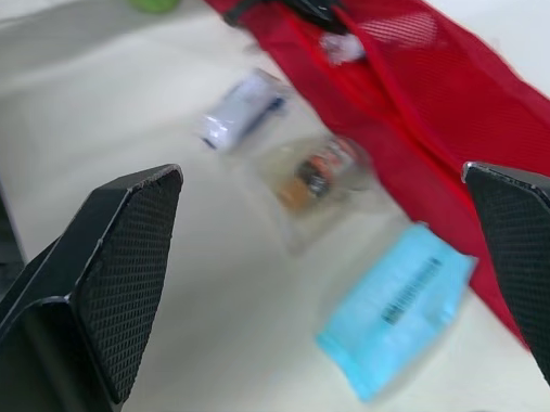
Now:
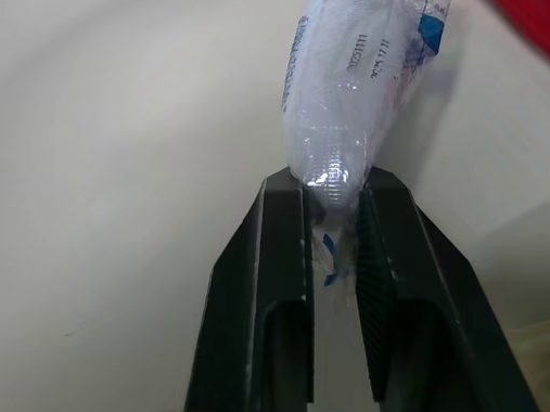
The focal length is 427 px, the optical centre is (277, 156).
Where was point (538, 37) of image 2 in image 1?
[305, 96]
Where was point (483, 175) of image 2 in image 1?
[276, 136]
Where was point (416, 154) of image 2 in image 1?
[254, 128]
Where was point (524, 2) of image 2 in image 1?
[303, 85]
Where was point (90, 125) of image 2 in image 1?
[134, 110]
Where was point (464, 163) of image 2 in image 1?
[271, 132]
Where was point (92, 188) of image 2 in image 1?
[133, 130]
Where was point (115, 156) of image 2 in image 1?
[143, 121]
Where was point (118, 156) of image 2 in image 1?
[144, 121]
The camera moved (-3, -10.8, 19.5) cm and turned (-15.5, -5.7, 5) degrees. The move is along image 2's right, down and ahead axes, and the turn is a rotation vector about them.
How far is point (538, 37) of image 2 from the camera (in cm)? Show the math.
In image 1: (305, 96)
Lens distortion: small
With the camera's turn undone = (305, 96) rotated by (15.5, 5.7, -5) degrees = (341, -36)
Disparity in x = 341 − 538 = -197 px
Pixels from centre = 341 − 277 = 64 px
Depth = (focal length × move right − pixels from centre × move ahead) ÷ disparity = (427 × (-3) − 64 × 19.5) ÷ (-197) = (-1281 − 1248) ÷ (-197) = -2529 ÷ (-197) = 12.8 cm
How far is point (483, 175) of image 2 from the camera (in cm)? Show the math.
In image 1: (276, 136)
Lens distortion: small
With the camera's turn undone = (276, 136) rotated by (15.5, 5.7, -5) degrees = (313, 14)
Disparity in x = 313 − 483 = -170 px
Pixels from centre = 313 − 277 = 36 px
Depth = (focal length × move right − pixels from centre × move ahead) ÷ disparity = (427 × (-3) − 36 × 19.5) ÷ (-170) = (-1281 − 702) ÷ (-170) = -1983 ÷ (-170) = 11.7 cm
